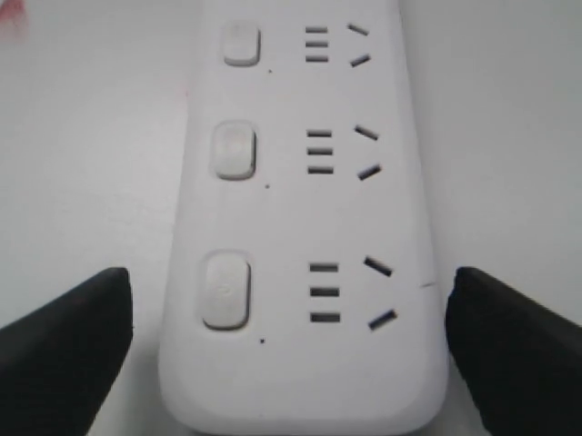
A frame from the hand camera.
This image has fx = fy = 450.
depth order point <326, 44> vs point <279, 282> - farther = point <326, 44>
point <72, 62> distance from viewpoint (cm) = 18.5
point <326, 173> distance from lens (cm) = 12.9
